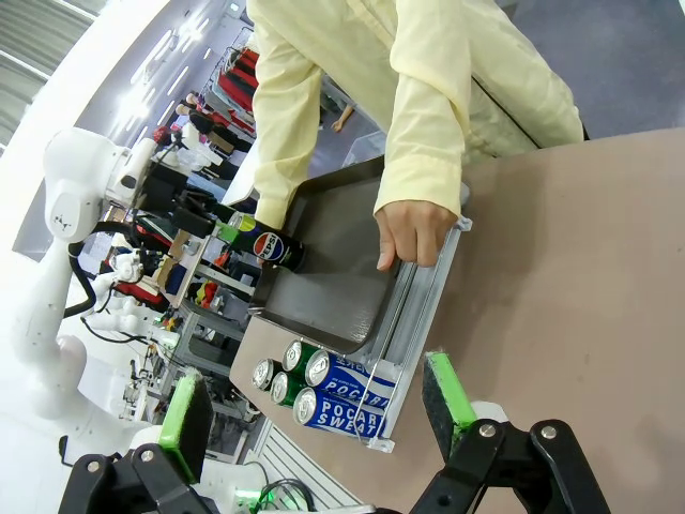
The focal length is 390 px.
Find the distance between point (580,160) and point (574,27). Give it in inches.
82.7 in
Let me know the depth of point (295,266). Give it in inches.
28.7 in
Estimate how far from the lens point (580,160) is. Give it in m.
0.466 m
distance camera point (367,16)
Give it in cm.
50.0 cm
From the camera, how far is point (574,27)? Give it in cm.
174.0 cm
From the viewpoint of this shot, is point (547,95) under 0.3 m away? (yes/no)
No
